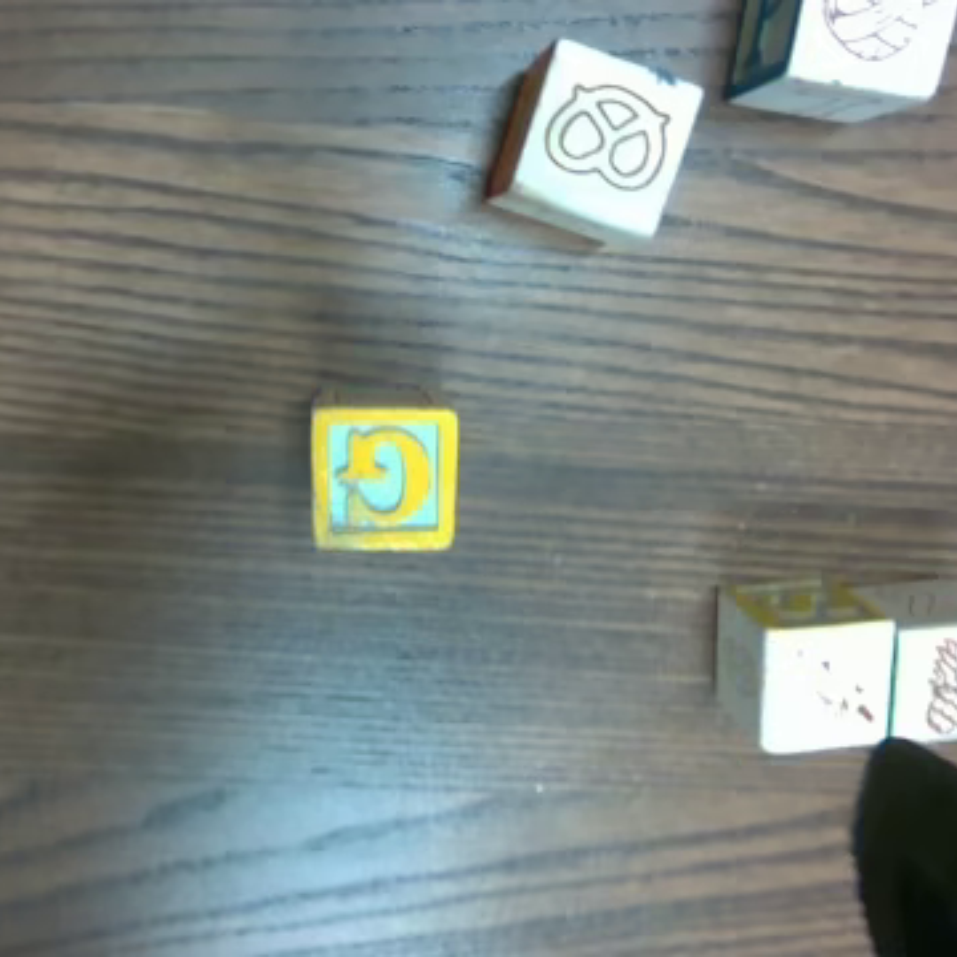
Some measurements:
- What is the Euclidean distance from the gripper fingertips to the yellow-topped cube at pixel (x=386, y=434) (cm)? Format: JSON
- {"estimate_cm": 8.8}
